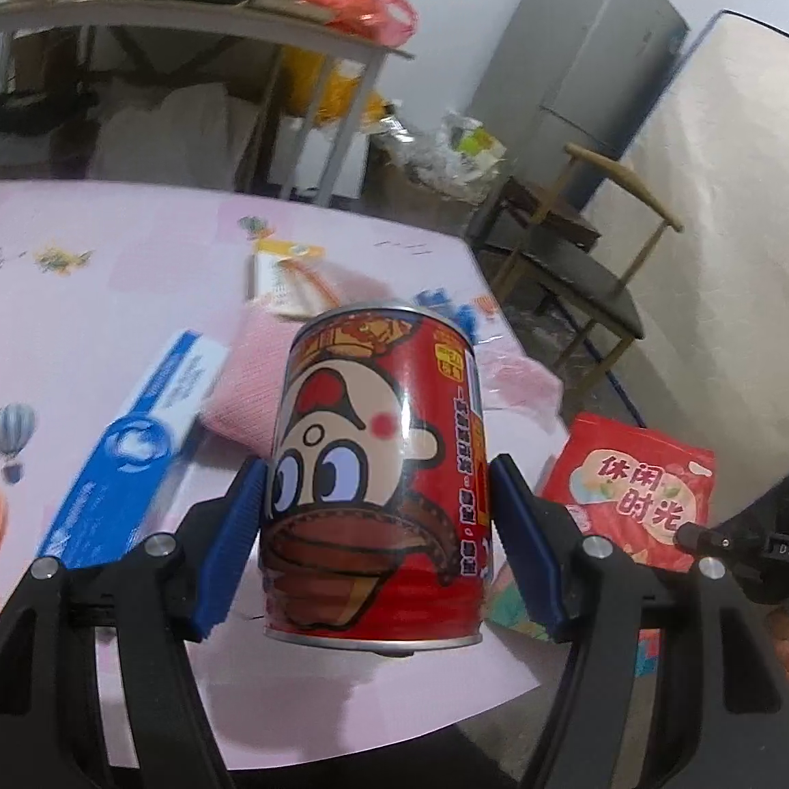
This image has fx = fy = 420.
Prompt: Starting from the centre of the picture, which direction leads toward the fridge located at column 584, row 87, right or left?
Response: Right

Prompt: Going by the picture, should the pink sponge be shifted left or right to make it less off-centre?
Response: Right

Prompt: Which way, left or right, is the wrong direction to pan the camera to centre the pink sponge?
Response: Right

